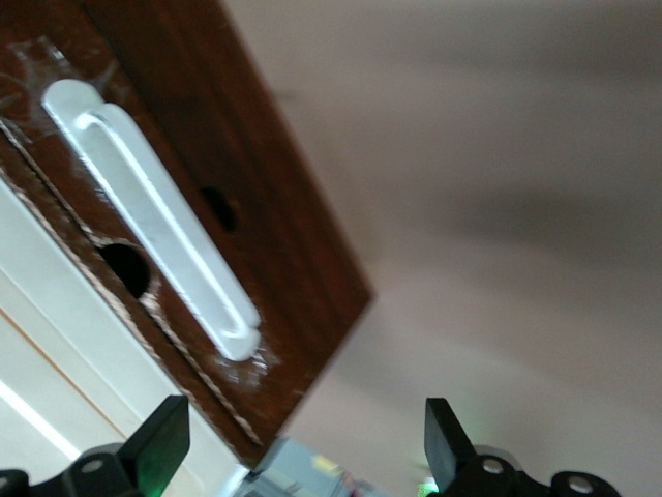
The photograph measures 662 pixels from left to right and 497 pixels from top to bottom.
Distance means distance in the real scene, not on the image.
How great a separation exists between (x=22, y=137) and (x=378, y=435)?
25.10 inches

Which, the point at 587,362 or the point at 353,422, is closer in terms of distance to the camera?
the point at 587,362

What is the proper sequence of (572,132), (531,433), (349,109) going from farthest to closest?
(531,433) → (349,109) → (572,132)

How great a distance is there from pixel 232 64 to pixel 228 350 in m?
0.233

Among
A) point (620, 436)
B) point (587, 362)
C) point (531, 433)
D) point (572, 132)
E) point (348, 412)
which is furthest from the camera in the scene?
point (348, 412)

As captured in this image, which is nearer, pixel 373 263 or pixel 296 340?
pixel 296 340

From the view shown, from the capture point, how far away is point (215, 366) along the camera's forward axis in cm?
29.6

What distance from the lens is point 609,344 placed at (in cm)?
34.4

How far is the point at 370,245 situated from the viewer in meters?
0.421

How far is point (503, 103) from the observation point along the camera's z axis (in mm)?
275

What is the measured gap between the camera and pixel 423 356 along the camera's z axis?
1.598 feet

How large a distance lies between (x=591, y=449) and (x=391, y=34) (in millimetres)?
463

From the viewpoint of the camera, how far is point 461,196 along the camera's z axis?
1.092 ft

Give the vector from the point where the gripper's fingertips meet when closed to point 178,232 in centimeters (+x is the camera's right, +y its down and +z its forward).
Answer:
(-8.5, -6.6, 8.7)

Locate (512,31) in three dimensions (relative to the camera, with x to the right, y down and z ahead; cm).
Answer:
(11.1, -13.9, 24.9)

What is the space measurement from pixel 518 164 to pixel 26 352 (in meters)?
0.357

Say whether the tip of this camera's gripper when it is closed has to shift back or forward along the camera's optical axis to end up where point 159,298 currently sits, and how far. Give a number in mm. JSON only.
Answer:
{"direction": "forward", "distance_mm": 107}

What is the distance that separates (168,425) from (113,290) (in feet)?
0.504

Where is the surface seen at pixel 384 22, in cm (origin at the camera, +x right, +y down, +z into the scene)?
(3.6, -16.4, 28.3)

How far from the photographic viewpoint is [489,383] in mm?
454

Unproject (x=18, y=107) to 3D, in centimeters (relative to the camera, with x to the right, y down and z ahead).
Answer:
(-17.2, -8.0, 21.8)

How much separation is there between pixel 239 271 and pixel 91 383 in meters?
0.125

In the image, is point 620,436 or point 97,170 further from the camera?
point 620,436

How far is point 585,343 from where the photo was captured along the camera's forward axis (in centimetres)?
35.6

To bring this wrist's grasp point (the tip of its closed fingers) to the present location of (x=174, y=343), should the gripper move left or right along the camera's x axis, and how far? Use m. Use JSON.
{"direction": "left", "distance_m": 0.098}

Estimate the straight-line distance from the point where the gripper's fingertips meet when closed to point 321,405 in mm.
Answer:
601

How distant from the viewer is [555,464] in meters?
0.479
